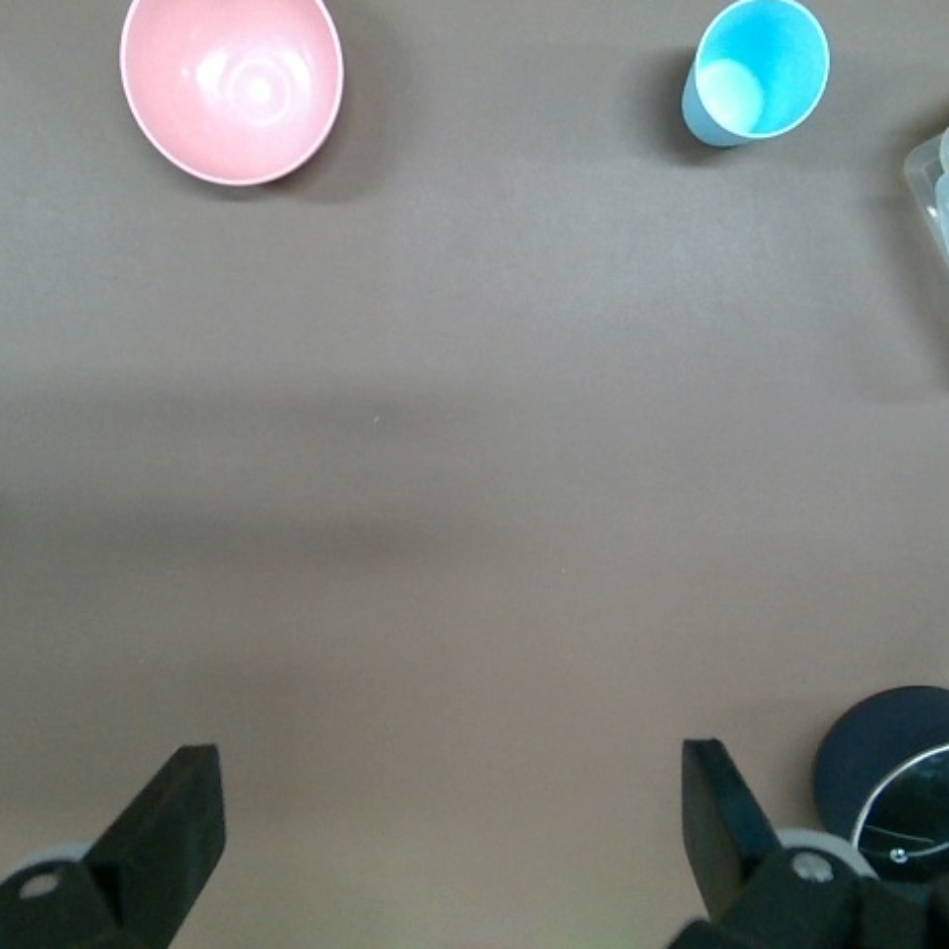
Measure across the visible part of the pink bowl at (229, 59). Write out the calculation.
Actual span ~ 13.0 cm
Edge pixels: (124, 81), (340, 81)
Apparent span = 340 - 124 = 216 px
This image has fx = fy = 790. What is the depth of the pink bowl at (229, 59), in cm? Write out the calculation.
Depth = focal length * actual span / apparent span = 790 * 13.0 / 216 = 47.5 cm
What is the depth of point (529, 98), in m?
0.52
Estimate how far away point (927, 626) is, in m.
0.59
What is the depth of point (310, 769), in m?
0.62
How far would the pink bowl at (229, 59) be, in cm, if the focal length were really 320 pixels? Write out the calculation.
Depth = focal length * actual span / apparent span = 320 * 13.0 / 216 = 19.3 cm
